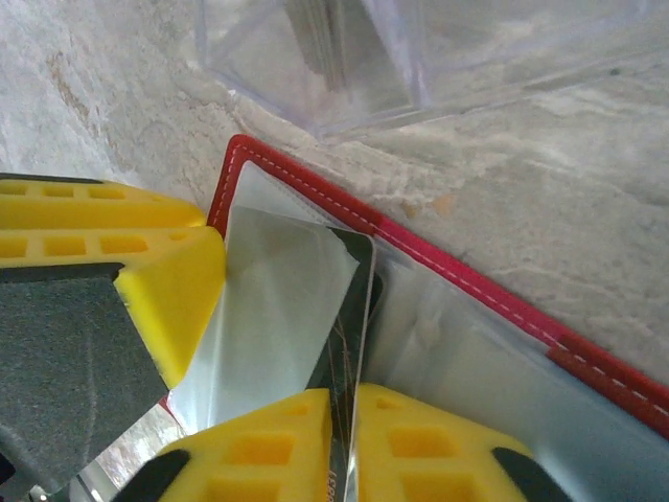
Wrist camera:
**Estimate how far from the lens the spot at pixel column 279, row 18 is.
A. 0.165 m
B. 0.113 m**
B

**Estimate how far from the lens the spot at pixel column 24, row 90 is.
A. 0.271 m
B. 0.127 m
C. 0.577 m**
A

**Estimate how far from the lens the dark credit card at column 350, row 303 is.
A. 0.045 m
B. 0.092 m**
B

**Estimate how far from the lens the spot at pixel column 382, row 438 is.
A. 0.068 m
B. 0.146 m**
A

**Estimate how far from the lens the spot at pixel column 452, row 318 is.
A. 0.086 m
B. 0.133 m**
A

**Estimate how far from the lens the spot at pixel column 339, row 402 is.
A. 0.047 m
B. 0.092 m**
B

